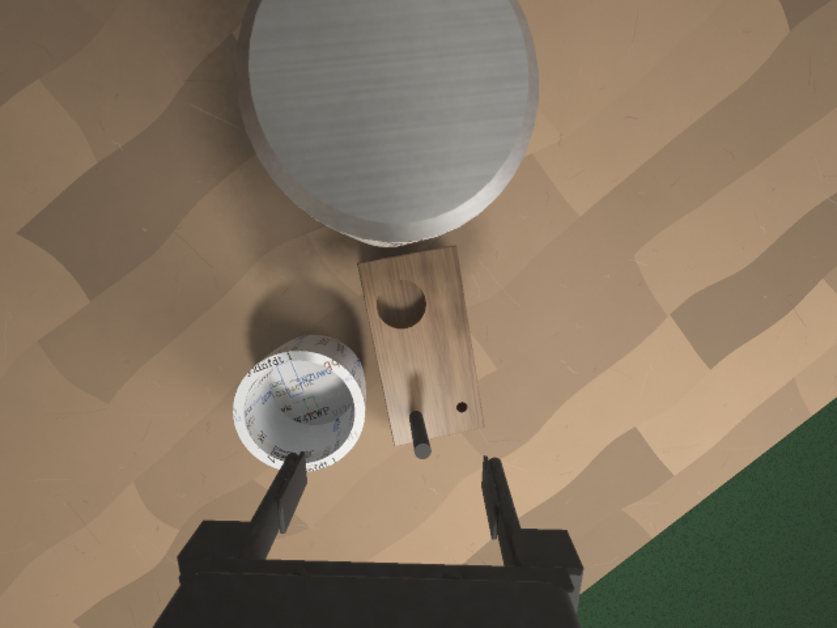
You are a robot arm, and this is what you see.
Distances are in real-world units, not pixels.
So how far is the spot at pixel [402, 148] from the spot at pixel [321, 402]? roughly 16.1 cm
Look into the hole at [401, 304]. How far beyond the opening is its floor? roughly 1.4 cm
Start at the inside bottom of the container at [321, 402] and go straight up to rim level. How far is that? roughly 3.6 cm
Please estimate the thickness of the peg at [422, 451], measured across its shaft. roughly 0.7 cm
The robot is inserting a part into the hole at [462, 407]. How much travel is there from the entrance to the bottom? roughly 1.1 cm
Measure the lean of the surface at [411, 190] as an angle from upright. roughly 90°
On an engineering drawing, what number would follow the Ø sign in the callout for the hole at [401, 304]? roughly 2.4 cm
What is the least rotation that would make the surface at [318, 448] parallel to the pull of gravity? roughly 1°
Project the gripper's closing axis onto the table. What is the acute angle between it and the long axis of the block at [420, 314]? roughly 79°
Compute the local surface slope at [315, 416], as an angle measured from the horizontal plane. roughly 0°
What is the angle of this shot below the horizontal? roughly 79°
